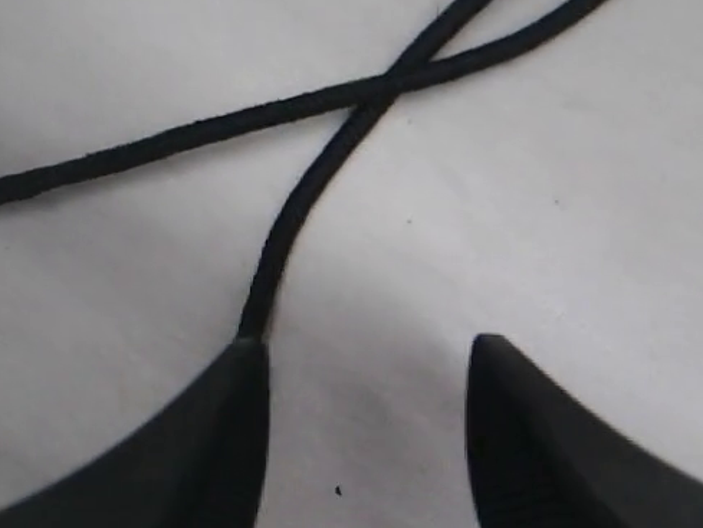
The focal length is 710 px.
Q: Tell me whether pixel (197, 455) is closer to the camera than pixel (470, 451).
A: Yes
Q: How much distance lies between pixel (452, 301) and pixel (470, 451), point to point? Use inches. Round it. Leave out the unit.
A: 3
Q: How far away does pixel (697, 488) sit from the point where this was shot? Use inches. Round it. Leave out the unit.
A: 3
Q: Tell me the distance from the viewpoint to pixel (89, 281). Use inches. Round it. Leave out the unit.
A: 8
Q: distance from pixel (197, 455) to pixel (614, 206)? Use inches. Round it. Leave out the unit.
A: 6
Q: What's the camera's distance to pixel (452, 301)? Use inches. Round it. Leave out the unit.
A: 8
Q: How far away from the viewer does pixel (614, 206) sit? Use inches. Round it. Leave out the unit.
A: 8
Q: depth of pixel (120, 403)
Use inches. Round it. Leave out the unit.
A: 8
